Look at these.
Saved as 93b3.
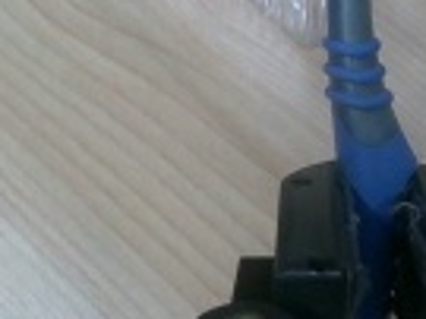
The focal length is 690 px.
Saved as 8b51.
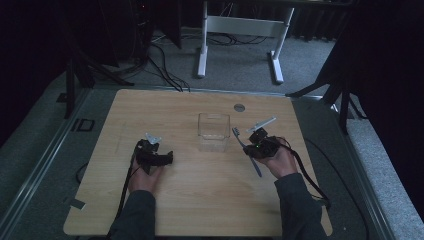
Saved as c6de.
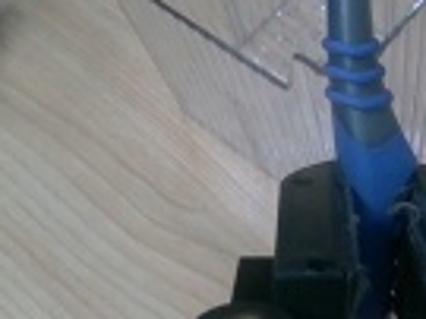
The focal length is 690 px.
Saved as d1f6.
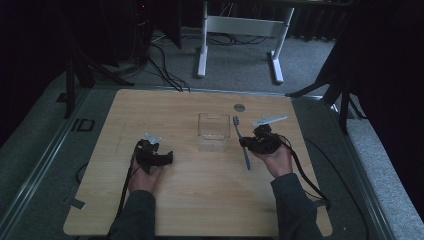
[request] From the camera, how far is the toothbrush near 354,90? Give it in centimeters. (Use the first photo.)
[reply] About 9.2 centimetres.
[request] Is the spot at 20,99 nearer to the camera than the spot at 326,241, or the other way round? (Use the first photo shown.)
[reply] The spot at 326,241.
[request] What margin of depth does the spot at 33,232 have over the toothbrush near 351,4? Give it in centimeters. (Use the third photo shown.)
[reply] About 18.4 centimetres.
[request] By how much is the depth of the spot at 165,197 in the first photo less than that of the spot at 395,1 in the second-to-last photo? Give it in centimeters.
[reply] 4.8 centimetres.
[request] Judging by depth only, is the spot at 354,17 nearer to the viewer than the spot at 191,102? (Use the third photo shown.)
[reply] Yep.
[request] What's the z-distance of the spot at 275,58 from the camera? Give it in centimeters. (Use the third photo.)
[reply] About 29.2 centimetres.
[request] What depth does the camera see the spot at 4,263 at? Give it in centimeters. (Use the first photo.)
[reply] About 21.2 centimetres.
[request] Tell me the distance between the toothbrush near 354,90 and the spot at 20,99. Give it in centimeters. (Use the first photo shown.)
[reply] About 15.5 centimetres.
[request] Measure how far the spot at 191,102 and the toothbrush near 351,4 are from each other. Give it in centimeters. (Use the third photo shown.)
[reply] About 17.4 centimetres.
